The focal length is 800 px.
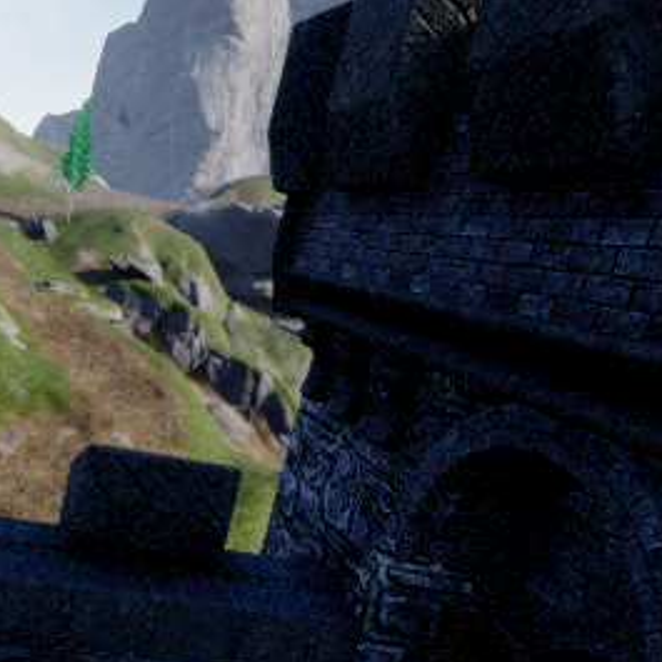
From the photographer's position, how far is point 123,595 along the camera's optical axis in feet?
19.4

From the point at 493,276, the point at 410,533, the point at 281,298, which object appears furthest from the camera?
the point at 281,298

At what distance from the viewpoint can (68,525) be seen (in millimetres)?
6542

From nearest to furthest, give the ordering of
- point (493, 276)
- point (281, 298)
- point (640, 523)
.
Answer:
point (640, 523) → point (493, 276) → point (281, 298)

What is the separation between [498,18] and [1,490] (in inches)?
1173

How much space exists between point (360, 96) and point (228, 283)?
70.9 m

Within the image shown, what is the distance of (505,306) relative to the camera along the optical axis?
5.33m

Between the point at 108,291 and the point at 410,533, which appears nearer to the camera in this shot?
the point at 410,533

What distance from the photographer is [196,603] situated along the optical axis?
6147 mm

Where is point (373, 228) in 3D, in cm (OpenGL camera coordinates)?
(32, 88, -754)

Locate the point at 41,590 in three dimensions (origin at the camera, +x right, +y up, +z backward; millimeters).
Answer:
(-2227, -1998, -5685)

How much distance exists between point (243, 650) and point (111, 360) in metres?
41.5

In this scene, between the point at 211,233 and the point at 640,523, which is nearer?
the point at 640,523

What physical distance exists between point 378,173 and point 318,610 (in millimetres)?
3685

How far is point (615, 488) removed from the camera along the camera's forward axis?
4.67m

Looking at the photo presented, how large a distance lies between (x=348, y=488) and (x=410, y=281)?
7.70 ft

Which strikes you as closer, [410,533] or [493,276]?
[493,276]

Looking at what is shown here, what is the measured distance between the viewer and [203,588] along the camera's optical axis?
6452 mm

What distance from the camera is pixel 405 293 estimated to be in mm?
6509

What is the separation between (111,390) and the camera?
139ft

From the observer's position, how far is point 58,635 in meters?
5.78

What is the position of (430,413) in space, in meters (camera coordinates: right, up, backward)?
(0.78, -0.71, -6.80)

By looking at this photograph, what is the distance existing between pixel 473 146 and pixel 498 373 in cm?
145
